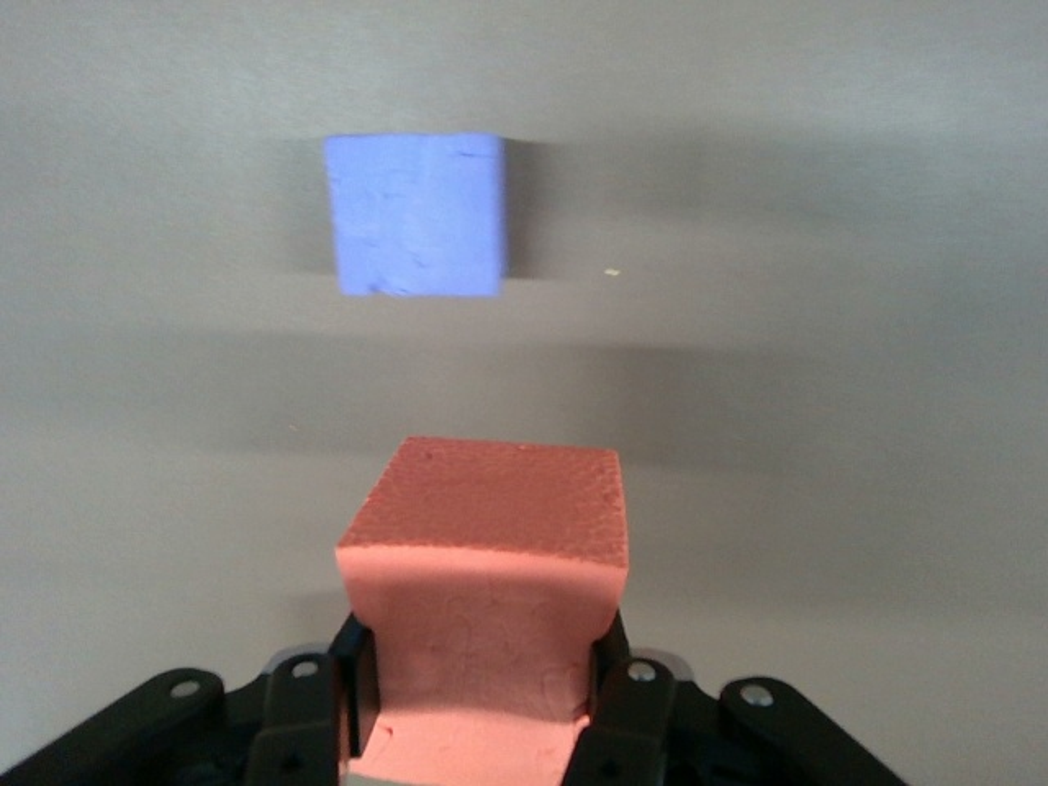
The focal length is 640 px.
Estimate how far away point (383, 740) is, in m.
0.14
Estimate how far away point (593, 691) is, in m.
0.13
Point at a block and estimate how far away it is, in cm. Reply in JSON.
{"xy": [416, 197], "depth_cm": 23.1}
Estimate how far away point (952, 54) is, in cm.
25.8
